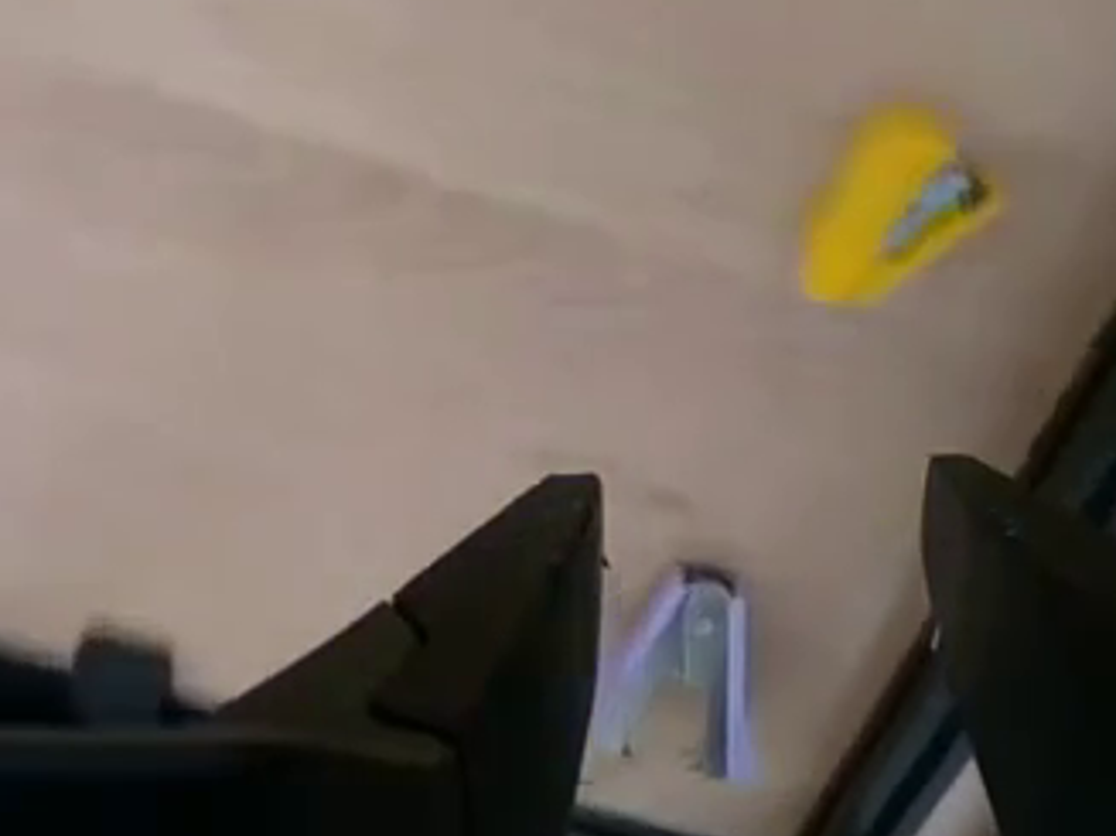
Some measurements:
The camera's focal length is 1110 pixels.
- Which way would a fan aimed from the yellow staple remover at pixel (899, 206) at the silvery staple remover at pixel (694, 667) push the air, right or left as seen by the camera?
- Left.
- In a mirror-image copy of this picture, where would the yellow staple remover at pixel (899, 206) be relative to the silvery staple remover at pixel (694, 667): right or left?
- Left.
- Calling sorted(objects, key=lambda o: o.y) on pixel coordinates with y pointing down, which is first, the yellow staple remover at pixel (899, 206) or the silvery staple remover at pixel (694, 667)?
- The yellow staple remover.
